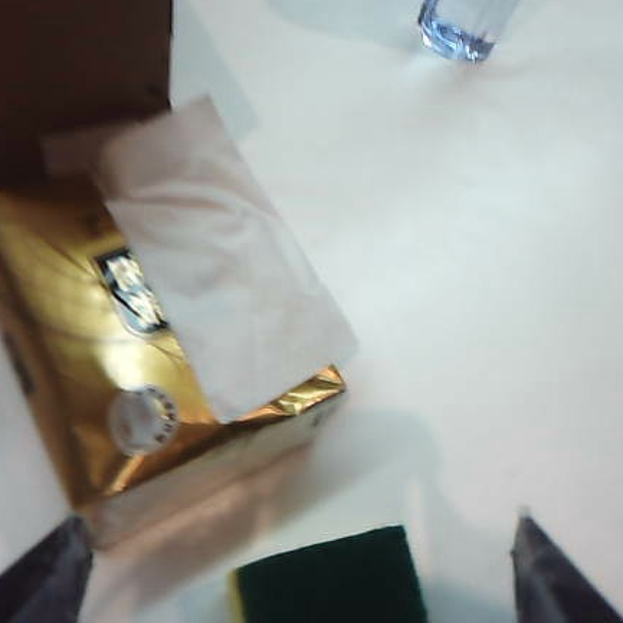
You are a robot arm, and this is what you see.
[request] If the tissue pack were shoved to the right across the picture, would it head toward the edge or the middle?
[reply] the middle
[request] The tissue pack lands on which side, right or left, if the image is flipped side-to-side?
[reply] right
